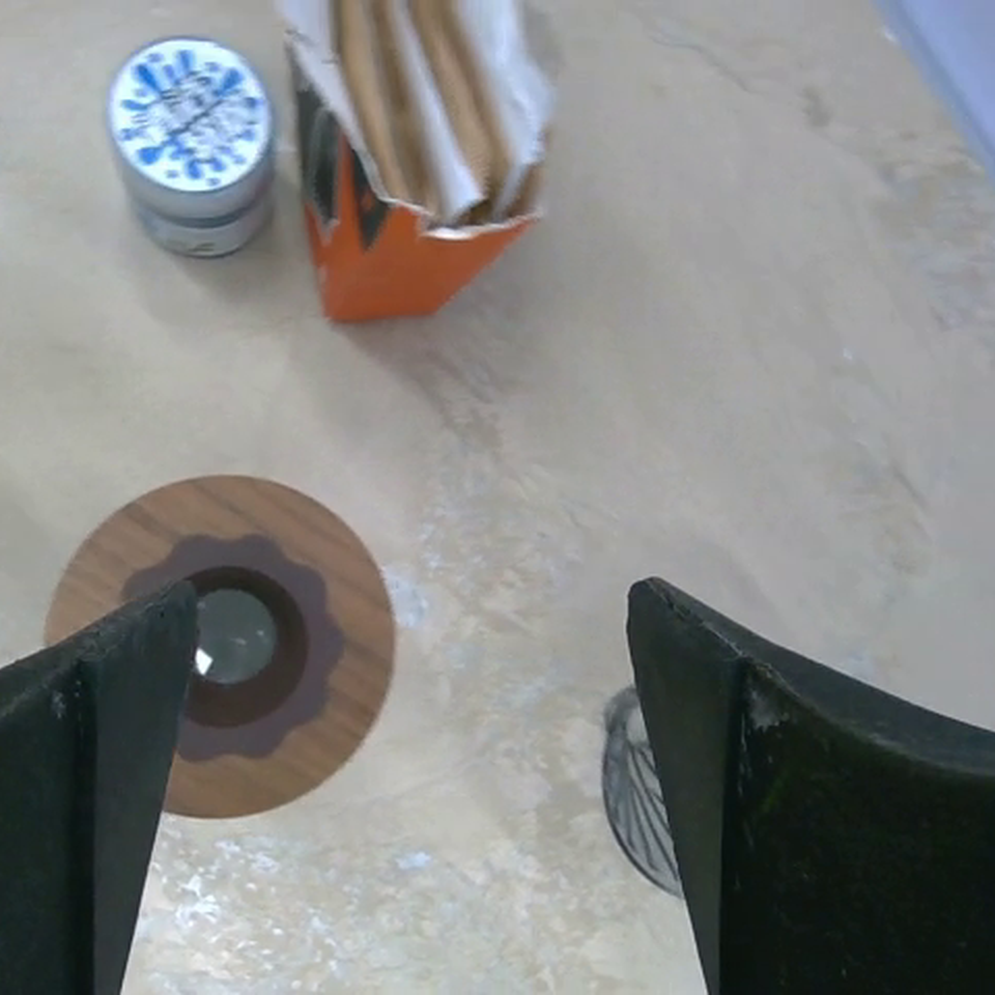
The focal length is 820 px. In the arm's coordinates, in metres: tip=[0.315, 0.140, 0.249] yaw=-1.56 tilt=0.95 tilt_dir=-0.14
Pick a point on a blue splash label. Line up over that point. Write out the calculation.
Blue splash label: at (189, 104)
Where the gripper would land: (347, 574)
Gap right in the picture: about -0.052 m
Gap up in the picture: about 0.177 m
Picture right, in the arm's axes = (cos(yaw), sin(yaw)) = (cos(-1.56), sin(-1.56)) = (0.011, -1.000)
Picture up, in the arm's axes = (-sin(yaw), cos(yaw)) = (1.000, 0.011)
Move = gap right * picture right + gap up * picture up = -0.052 * (0.011, -1.000) + 0.177 * (1.000, 0.011) = (0.176, 0.054) m
Goal = tip + move = (0.315, 0.140) + (0.176, 0.054) = (0.491, 0.194) m
Distance to move = sqrt(0.176^2 + 0.054^2) = 0.184 m
Lined up before the move (within 0.02 m)? 0.184 >= 0.02, so no
